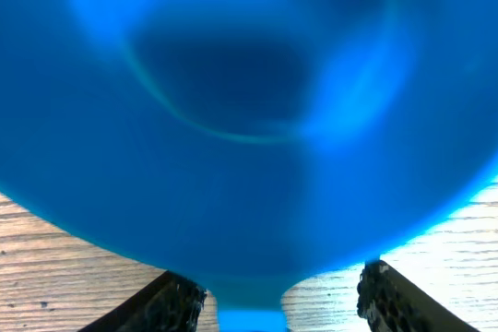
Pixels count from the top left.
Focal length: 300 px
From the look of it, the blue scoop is 102 mm from the camera.
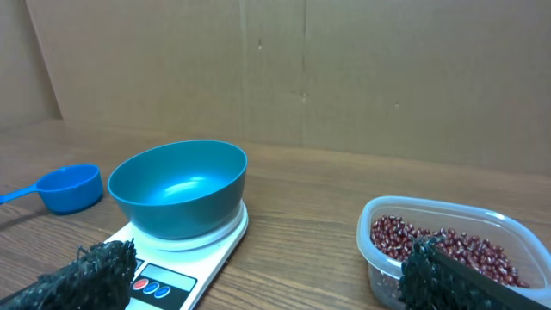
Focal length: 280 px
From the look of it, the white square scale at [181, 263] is 311 mm from the camera.
